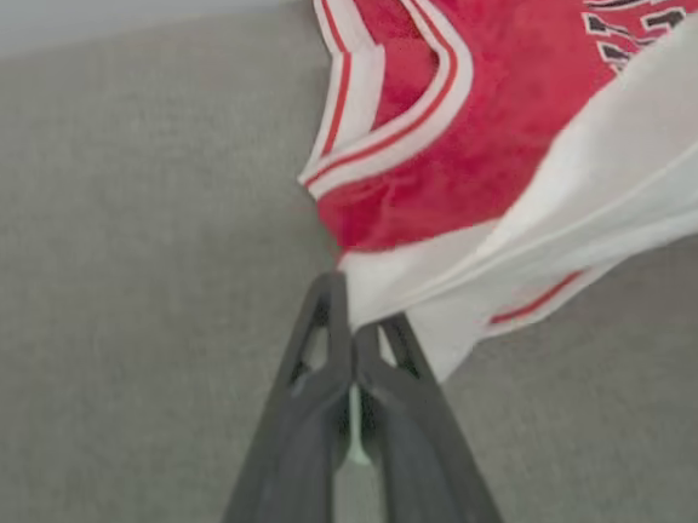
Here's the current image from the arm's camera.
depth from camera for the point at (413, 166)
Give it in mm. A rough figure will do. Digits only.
256
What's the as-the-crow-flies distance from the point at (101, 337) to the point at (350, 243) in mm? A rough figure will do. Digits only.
106
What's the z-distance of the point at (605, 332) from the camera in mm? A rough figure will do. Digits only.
234
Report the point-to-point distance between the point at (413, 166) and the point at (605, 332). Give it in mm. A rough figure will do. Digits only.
103
